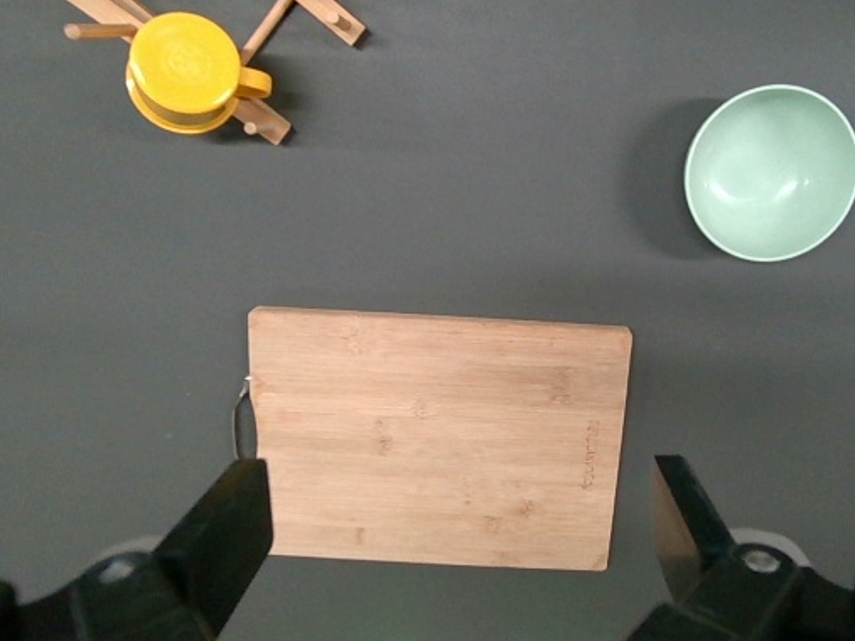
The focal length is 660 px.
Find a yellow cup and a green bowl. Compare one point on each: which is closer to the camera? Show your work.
Yellow cup: at (188, 75), depth ~ 42.6 cm
Green bowl: at (771, 172), depth ~ 53.7 cm
Compare the depths: 42.6 < 53.7
Answer: yellow cup
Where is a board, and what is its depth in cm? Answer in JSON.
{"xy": [439, 437], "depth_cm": 58.3}
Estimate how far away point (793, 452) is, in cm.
60.3
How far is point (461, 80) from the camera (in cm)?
53.2
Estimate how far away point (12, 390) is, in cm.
58.4
